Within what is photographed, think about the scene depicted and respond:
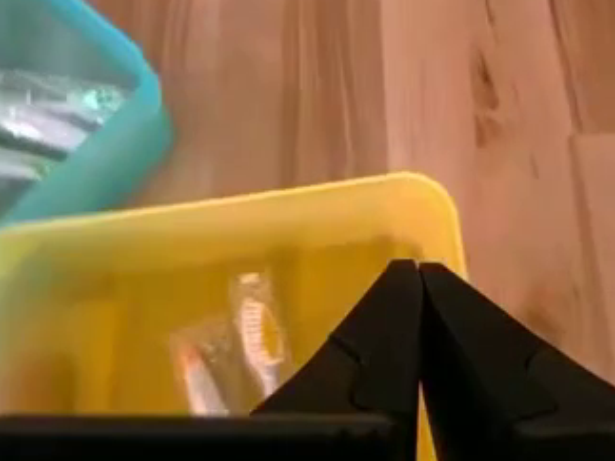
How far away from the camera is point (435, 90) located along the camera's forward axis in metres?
0.31

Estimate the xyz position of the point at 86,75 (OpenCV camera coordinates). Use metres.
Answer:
(-0.110, -0.078, 0.314)

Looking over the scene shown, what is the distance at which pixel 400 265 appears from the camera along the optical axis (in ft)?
0.34

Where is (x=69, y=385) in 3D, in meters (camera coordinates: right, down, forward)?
(-0.108, 0.070, 0.295)

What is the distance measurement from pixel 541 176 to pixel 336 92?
0.369 feet

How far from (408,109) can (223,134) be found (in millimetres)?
96

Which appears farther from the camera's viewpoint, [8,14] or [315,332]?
[8,14]

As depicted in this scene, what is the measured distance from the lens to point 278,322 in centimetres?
28.7

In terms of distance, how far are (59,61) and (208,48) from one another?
75 millimetres

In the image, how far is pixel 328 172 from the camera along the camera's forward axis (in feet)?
1.01

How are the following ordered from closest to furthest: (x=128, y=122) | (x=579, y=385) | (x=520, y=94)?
(x=579, y=385), (x=128, y=122), (x=520, y=94)

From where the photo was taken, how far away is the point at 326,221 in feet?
0.88

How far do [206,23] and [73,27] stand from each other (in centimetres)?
6.8

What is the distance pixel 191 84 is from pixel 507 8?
174 millimetres

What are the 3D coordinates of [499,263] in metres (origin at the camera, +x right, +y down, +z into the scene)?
(0.091, 0.016, 0.286)

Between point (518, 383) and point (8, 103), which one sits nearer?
point (518, 383)

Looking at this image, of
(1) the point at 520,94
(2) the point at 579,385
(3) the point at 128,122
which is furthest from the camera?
(1) the point at 520,94

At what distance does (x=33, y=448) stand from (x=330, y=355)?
4.0cm

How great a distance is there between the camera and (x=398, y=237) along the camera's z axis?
0.29m

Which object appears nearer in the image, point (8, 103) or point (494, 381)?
point (494, 381)

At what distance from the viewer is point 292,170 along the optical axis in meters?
0.31

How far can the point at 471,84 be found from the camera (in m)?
0.31

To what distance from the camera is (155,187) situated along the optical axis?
12.53 inches
